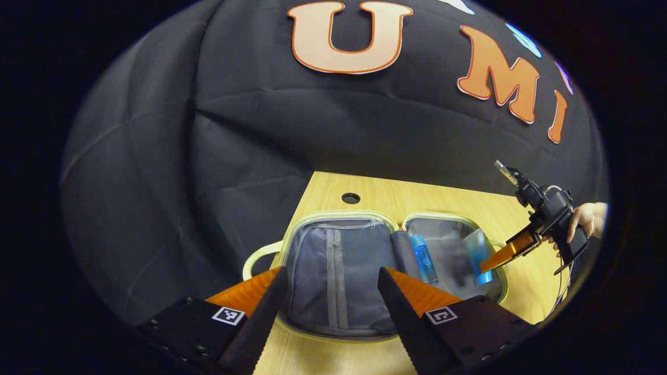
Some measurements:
The spot at pixel x=421, y=149 is it farther from camera than the spot at pixel x=458, y=99?
Answer: Yes
Estimate how far the spot at pixel x=421, y=149 lies from the spot at pixel x=215, y=227 in the physical scene. Spell it out.
Answer: Eighty-two centimetres
Tell me the distance from the viewpoint to the spot at pixel x=440, y=284. Spell it out.
Answer: Twenty-eight centimetres
Compared with the spot at pixel x=442, y=218, is the spot at pixel x=352, y=109 farther from the camera?
Answer: Yes
So how far away from us is the spot at pixel x=207, y=95 in this picture? Spell it out.
Answer: Forty-two centimetres
How far does the spot at pixel x=215, y=227 lie from the point of view of this shot? Spell it out.
Answer: Sixty-one centimetres
